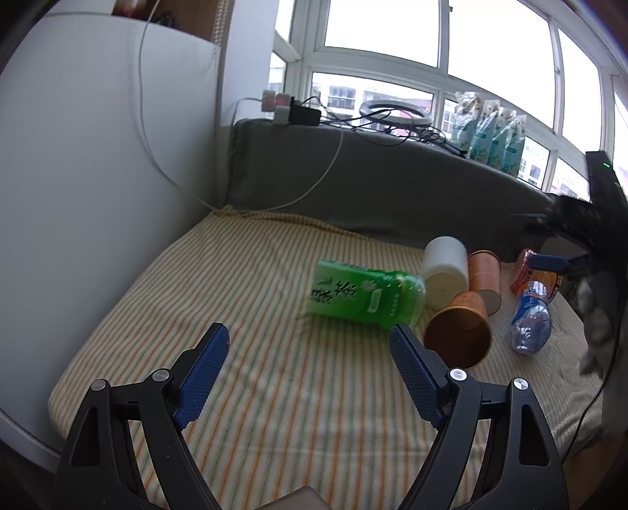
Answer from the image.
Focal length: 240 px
The green tea bottle at [364, 298] appears at a camera distance of 22.9 cm.
The surface at [272, 257] sits 35.5 cm from the camera.
The picture puts the surface at [212, 227] at a depth of 40.9 cm.
The camera is separated from the surface at [335, 375] by 19.8 cm.
From where the picture was taken, the surface at [453, 229] is about 46.0 cm away.
The z-distance from the camera to the surface at [306, 199] is 48.1 cm.
Relative to the camera, the surface at [381, 237] sits at a depth of 48.3 cm.
